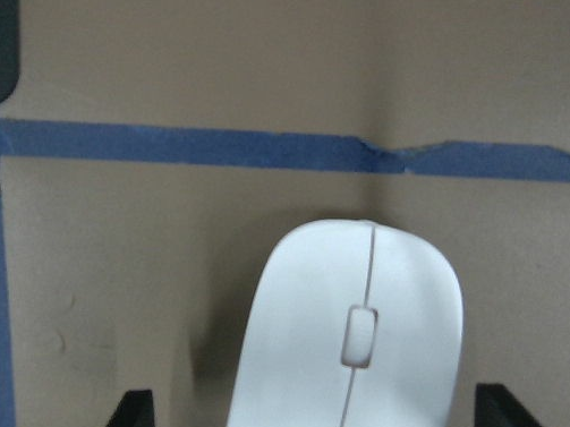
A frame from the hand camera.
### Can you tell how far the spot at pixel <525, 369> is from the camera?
about 0.163 m

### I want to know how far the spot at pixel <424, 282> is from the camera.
about 0.136 m

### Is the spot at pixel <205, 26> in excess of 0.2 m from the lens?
no

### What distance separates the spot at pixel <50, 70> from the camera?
about 0.137 m

